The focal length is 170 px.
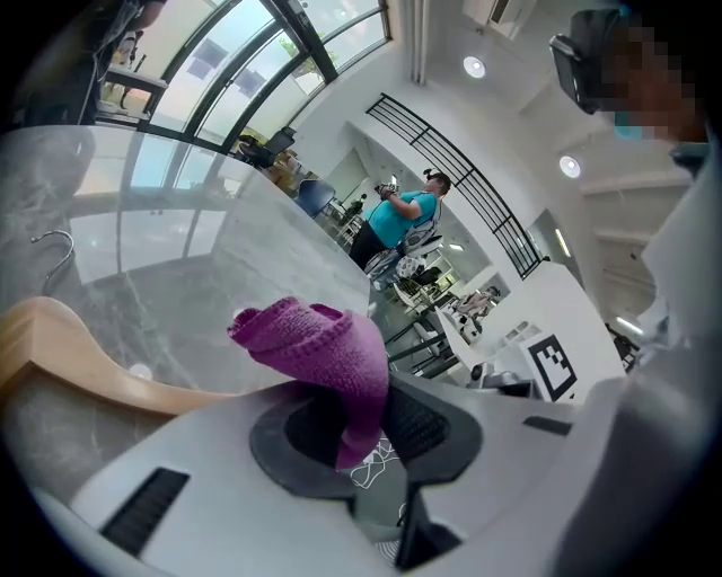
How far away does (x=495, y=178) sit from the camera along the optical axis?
327.3 centimetres

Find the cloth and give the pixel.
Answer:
(320, 349)

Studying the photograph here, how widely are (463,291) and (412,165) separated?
11.575 ft

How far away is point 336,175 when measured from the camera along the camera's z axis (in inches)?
197.96

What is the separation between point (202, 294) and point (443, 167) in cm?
508.0

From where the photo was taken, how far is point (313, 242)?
1.449ft

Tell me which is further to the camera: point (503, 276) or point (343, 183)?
point (343, 183)

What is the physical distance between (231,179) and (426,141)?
5016 mm

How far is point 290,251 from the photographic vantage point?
1.059 feet

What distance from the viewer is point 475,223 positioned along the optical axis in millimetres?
3705

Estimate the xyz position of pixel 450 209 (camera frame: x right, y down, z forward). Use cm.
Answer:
(223.4, -196.9, 370.8)

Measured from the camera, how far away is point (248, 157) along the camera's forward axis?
2.08 metres

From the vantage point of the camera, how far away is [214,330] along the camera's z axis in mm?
124

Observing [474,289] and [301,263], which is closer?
[301,263]

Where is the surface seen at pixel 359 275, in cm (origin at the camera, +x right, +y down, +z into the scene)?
(-0.3, -4.0, 53.1)

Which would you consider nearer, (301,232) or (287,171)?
(301,232)

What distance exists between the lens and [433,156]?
3451 mm

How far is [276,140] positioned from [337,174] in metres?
3.15
